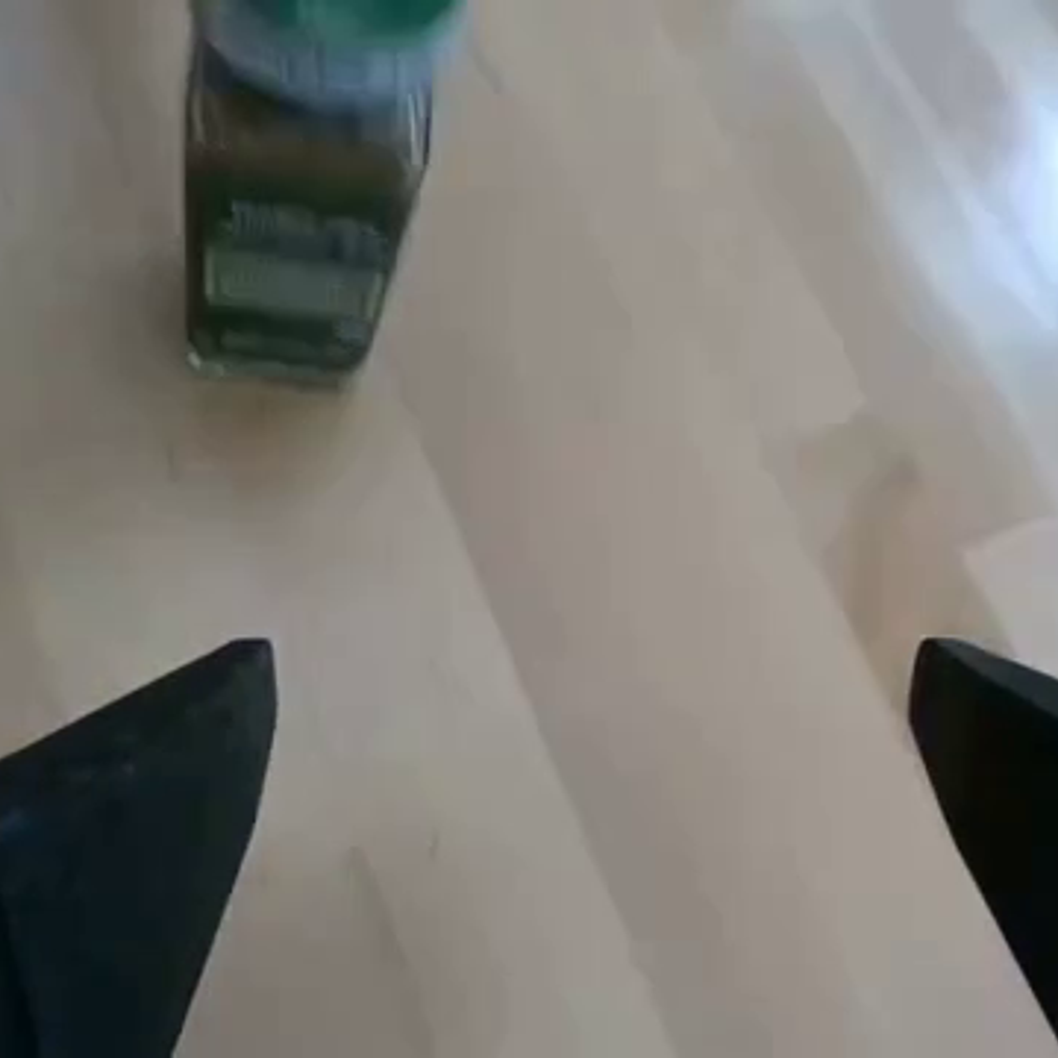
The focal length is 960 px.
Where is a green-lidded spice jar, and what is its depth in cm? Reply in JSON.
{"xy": [315, 69], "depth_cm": 14.5}
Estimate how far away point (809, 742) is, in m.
0.238
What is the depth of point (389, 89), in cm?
15.1
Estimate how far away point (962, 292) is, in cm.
31.4
